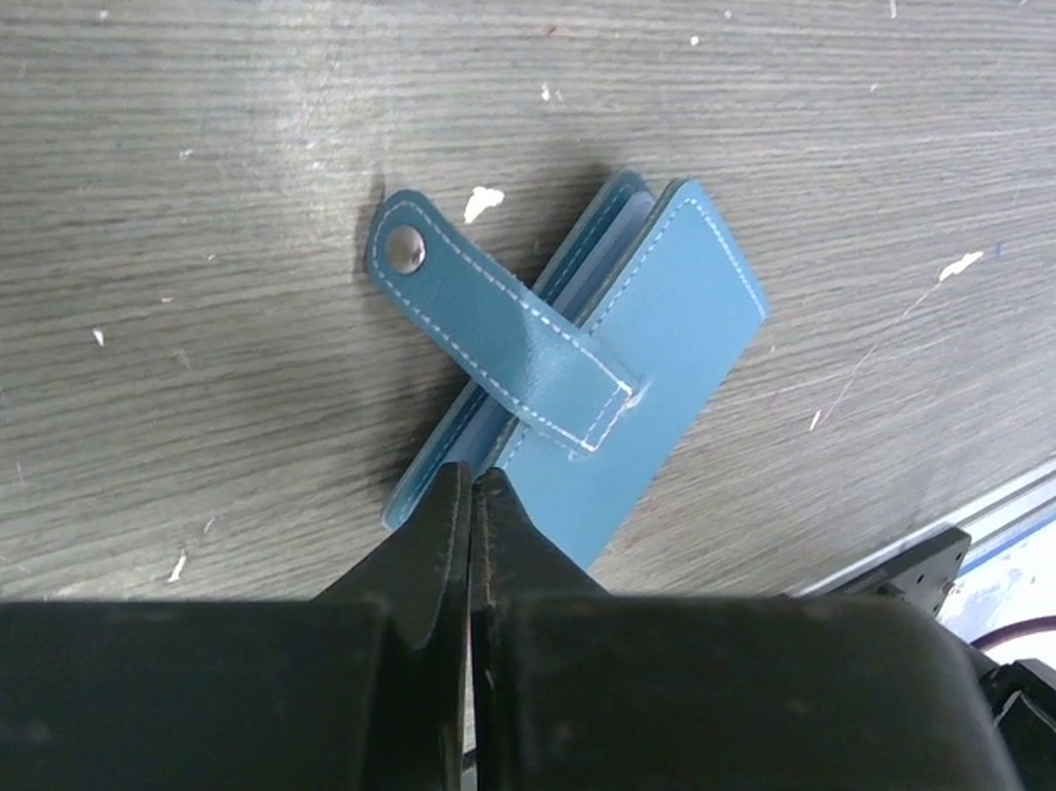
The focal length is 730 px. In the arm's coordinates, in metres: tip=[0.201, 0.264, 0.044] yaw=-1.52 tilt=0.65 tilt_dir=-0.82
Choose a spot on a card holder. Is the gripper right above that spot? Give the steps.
Card holder: pixel (599, 351)
Where the gripper would land: (397, 413)
Error right in the picture ≈ 0.030 m
Error up in the picture ≈ 0.023 m
Picture right, in the arm's axes = (cos(yaw), sin(yaw)) = (cos(-1.52), sin(-1.52)) = (0.051, -0.999)
Picture up, in the arm's axes = (-sin(yaw), cos(yaw)) = (0.999, 0.051)
Move = error right × picture right + error up × picture up = 0.030 × (0.051, -0.999) + 0.023 × (0.999, 0.051) = (0.025, -0.029) m
New position = tip + move = (0.201, 0.264) + (0.025, -0.029) = (0.226, 0.235) m
Length of the move = √(0.025² + (-0.029)²) = 0.038 m
Lined up (within 0.02 m)? 0.038 ≥ 0.02, so no
